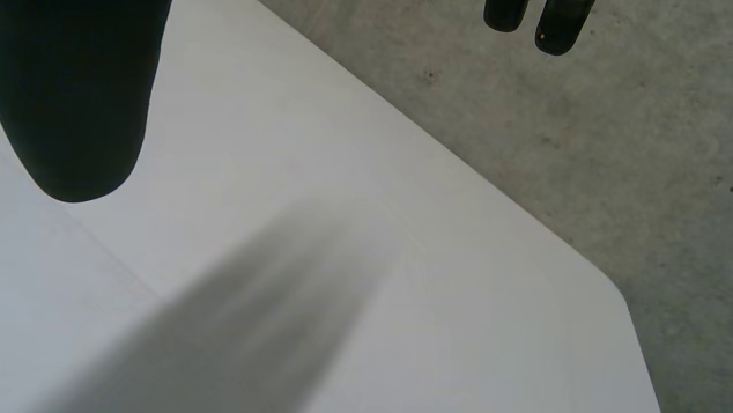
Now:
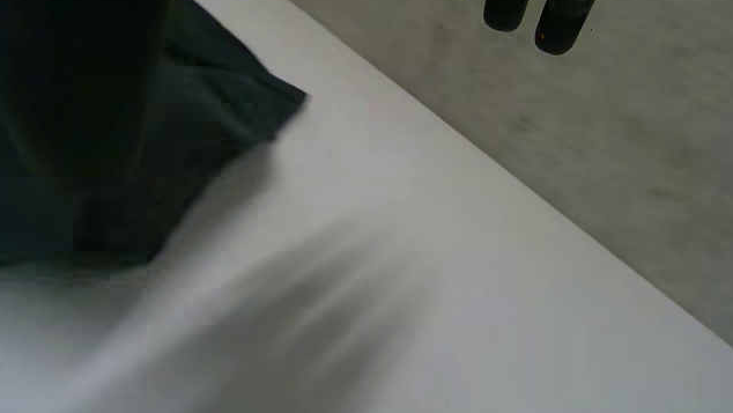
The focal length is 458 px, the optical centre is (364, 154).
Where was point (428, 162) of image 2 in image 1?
[338, 118]
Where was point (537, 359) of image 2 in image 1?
[432, 289]
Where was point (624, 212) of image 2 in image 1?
[516, 158]
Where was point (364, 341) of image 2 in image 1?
[275, 285]
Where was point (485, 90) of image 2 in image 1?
[393, 47]
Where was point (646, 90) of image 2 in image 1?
[535, 48]
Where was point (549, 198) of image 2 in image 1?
[453, 148]
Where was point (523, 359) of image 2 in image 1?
[420, 290]
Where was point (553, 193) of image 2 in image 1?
[456, 143]
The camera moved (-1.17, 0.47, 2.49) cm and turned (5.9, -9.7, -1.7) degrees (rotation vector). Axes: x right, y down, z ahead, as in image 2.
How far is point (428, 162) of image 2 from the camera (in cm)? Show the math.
Match in image 1: (338, 118)
Lens distortion: small
With the camera's turn undone = (338, 118) rotated by (-5.9, 9.7, 1.7) degrees = (416, 166)
Disparity in x = 416 - 428 = -12 px
Pixels from centre = 416 - 364 = 52 px
Depth = (focal length * move right - pixels from centre * move ahead) / disparity = (458 * (-1.17) - 52 * 2.49) / (-12) = (-535.86 - 129.48) / (-12) = -665.34 / (-12) = 55.4 cm
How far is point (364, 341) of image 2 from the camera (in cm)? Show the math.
Match in image 1: (275, 285)
Lens distortion: small
With the camera's turn undone = (275, 285) rotated by (-5.9, 9.7, 1.7) degrees = (347, 333)
Disparity in x = 347 - 364 = -17 px
Pixels from centre = 347 - 364 = -17 px
Depth = (focal length * move right - pixels from centre * move ahead) / disparity = (458 * (-1.17) - (-17) * 2.49) / (-17) = (-535.86 - (-42.33)) / (-17) = -493.53 / (-17) = 29.0 cm
